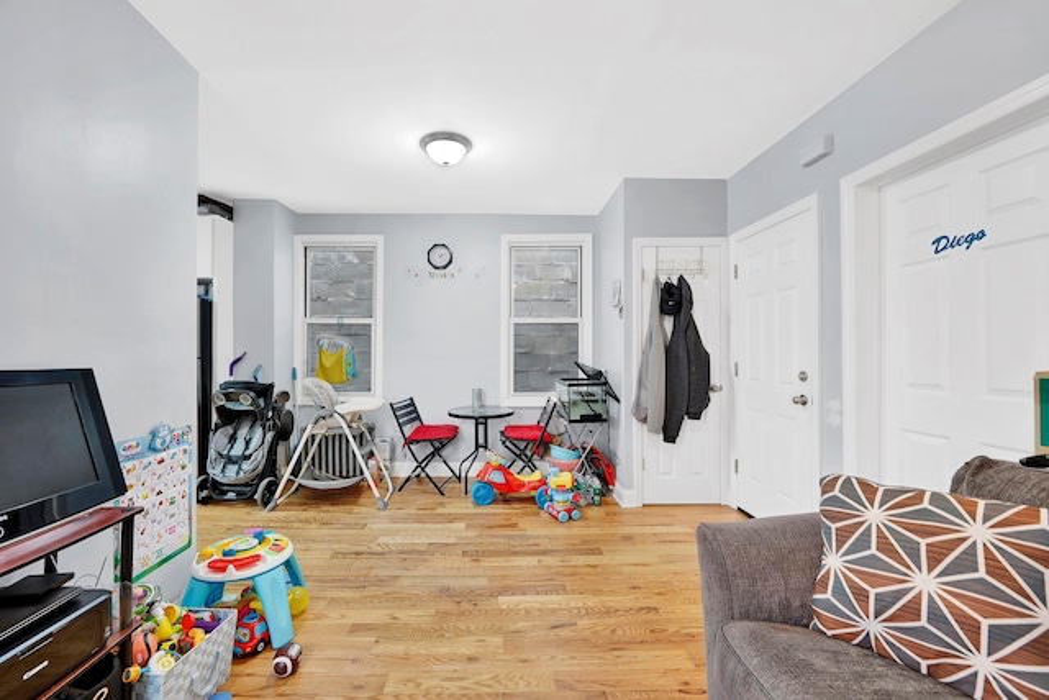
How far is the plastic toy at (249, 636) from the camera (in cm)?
180.8
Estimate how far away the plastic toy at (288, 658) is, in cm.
169.8
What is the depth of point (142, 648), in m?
1.39
